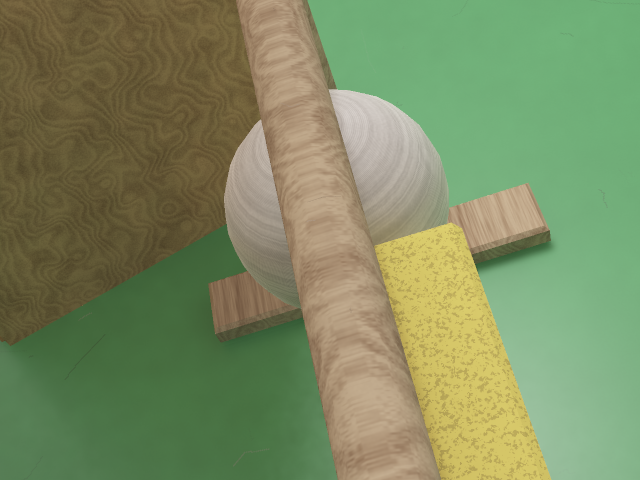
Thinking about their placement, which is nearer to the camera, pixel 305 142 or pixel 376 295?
pixel 376 295

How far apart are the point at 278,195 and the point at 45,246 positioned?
0.850 feet

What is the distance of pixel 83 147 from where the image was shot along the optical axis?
41.9 cm

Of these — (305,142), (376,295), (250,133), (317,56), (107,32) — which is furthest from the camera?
(107,32)

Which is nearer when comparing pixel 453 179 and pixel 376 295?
pixel 376 295

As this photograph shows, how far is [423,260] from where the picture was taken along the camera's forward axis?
0.739ft

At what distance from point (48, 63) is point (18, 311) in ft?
0.459

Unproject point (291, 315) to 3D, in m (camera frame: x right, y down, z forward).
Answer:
(-0.013, 0.035, 0.439)

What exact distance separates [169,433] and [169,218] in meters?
0.108

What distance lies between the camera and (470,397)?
201mm

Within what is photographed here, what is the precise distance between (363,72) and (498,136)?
95mm

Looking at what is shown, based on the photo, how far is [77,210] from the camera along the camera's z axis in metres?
0.441

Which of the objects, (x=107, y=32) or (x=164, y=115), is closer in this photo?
(x=107, y=32)

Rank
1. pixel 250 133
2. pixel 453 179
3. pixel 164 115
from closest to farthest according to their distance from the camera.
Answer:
pixel 250 133
pixel 164 115
pixel 453 179

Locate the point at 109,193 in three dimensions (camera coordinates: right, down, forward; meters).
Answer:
(-0.099, -0.022, 0.443)

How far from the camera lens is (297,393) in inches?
16.56

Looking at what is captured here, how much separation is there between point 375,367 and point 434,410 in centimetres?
2.9

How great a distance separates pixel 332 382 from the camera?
0.181m

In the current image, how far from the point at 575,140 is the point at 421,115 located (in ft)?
0.270

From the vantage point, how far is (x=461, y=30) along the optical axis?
1.750ft

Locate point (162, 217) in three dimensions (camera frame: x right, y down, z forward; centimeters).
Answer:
(-7.8, -1.1, 46.8)

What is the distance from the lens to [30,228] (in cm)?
43.6

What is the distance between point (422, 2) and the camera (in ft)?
1.824
